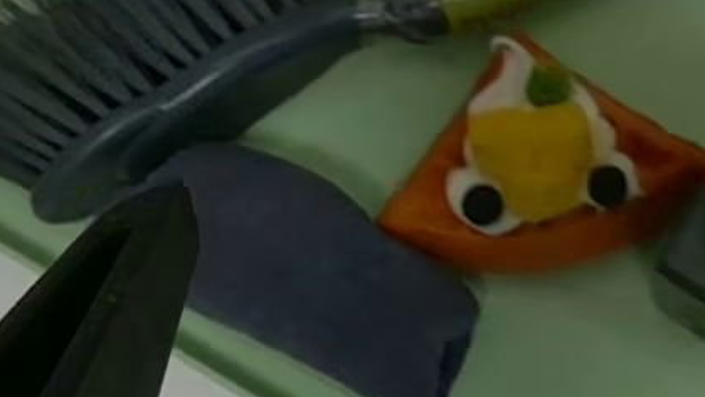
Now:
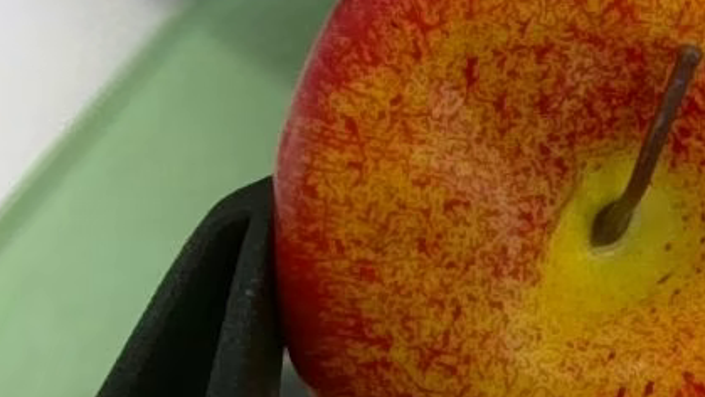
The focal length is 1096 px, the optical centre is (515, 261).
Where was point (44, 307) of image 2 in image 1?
out of view
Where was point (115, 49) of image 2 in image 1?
out of view
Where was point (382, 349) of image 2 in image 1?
moved
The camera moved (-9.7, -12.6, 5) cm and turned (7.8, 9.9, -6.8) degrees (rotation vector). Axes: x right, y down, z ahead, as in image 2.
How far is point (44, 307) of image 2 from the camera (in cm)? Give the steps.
Match in image 1: out of view, so can't triangulate
Depth by eye ~ 35.9 cm
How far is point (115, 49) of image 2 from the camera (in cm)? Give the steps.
Match in image 1: out of view, so can't triangulate
Depth by eye ~ 38.8 cm
